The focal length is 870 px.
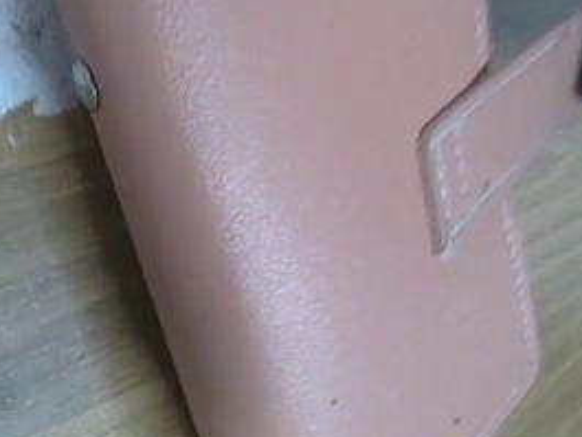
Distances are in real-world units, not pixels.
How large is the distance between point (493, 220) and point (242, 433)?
6.1 cm

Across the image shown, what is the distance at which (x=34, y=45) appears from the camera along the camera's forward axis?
109mm

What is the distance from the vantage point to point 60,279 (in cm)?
11.6

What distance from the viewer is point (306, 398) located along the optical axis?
12.6cm

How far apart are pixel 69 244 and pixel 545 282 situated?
15.9 cm

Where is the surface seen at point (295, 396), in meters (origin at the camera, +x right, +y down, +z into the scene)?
(0.000, 0.026, 0.125)

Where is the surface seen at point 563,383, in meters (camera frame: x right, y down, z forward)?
(0.076, 0.048, 0.260)

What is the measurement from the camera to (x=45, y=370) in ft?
0.377

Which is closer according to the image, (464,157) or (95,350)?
(95,350)

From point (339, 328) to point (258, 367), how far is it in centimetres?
1.5

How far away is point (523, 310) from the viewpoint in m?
0.173

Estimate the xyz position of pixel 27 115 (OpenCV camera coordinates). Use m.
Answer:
(-0.034, -0.013, 0.109)

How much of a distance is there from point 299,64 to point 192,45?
0.058ft

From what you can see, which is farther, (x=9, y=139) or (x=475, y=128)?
(x=475, y=128)

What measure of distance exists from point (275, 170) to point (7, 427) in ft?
0.163

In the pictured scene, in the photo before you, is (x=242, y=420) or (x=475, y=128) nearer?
(x=242, y=420)

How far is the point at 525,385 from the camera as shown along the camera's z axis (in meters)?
0.179

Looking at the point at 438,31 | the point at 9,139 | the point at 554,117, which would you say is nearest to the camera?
the point at 9,139

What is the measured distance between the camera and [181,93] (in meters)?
0.103

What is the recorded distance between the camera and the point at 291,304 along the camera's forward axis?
4.73 inches

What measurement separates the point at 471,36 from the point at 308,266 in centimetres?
4.9

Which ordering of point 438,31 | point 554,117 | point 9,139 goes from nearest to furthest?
1. point 9,139
2. point 438,31
3. point 554,117

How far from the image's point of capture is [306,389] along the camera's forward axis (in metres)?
0.126
